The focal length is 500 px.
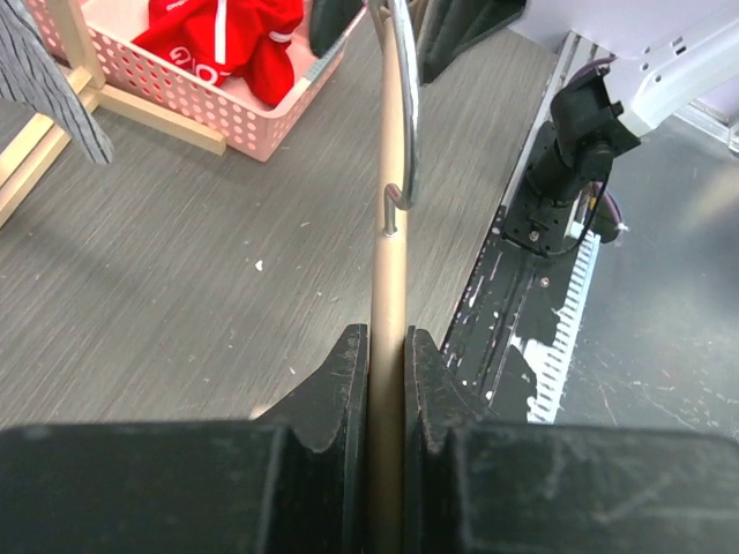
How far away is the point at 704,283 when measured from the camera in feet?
1.969

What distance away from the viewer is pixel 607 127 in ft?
1.518

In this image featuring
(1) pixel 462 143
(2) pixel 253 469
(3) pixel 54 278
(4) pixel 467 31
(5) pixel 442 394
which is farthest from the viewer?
(1) pixel 462 143

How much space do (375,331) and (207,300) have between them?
0.356 meters

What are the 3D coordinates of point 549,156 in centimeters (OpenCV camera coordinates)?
(20.1, -13.5, 55.1)

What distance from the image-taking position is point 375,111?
0.596 meters

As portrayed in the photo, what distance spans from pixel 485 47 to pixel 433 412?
71.6 centimetres

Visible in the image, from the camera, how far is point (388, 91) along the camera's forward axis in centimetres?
16.9

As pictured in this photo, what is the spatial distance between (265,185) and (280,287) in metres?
0.116

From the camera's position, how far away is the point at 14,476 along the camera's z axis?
3.3cm

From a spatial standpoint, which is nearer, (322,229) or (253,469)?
(253,469)

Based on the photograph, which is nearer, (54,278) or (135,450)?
(135,450)

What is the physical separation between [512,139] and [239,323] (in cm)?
40.8

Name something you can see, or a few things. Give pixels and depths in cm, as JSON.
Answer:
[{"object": "pink basket", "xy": [236, 117], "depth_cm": 47.6}]

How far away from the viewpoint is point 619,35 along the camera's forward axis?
721 millimetres

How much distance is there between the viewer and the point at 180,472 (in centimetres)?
3.3

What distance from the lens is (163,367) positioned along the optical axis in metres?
0.425

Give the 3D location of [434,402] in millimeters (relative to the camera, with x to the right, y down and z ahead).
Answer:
(11, 22, 87)
